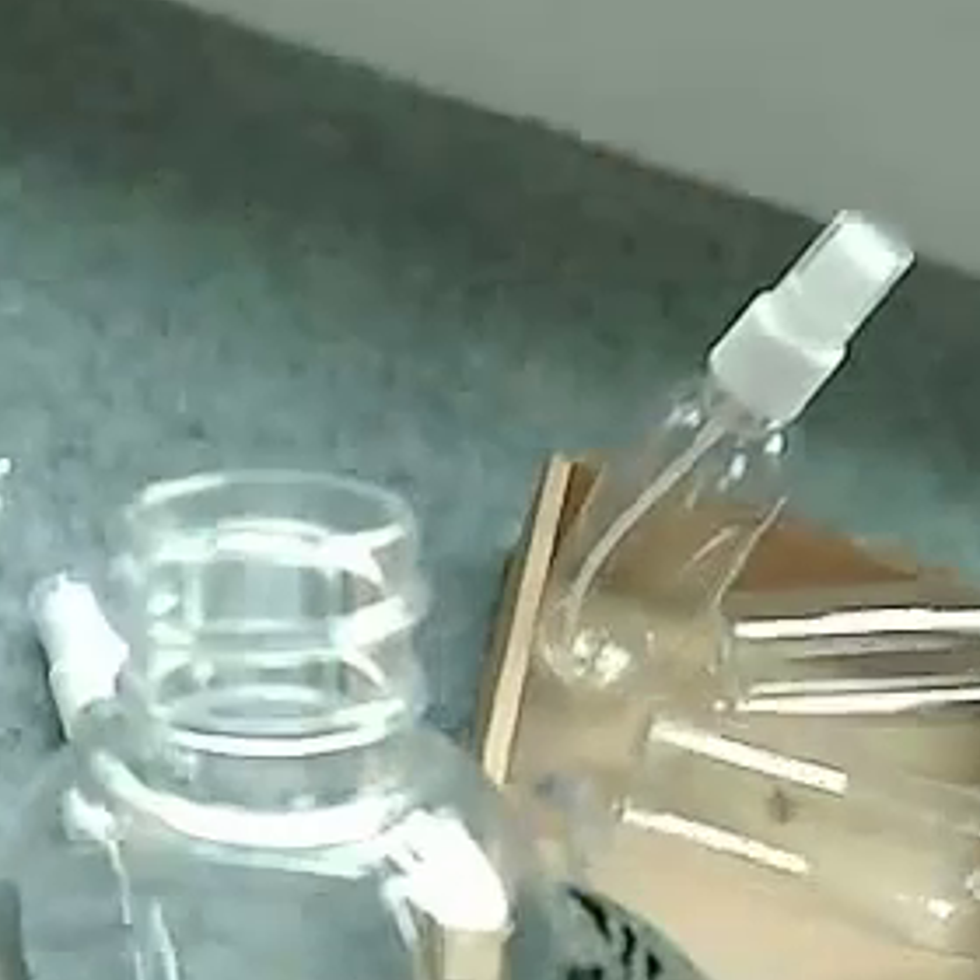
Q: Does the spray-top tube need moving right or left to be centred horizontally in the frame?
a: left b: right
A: a
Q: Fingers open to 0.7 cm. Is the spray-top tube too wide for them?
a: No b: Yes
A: b
